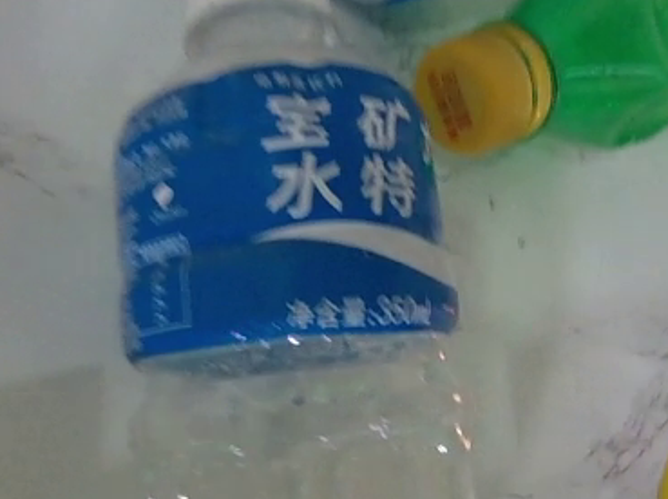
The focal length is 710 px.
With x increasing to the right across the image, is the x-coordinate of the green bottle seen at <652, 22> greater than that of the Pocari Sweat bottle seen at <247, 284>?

yes

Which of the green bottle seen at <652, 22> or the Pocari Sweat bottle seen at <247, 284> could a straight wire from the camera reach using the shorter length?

the Pocari Sweat bottle

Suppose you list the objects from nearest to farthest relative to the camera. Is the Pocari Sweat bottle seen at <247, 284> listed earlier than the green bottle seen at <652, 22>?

yes

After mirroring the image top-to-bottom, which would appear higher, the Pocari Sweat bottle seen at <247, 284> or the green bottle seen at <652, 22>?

the Pocari Sweat bottle

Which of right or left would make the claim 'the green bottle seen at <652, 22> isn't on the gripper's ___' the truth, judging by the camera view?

left

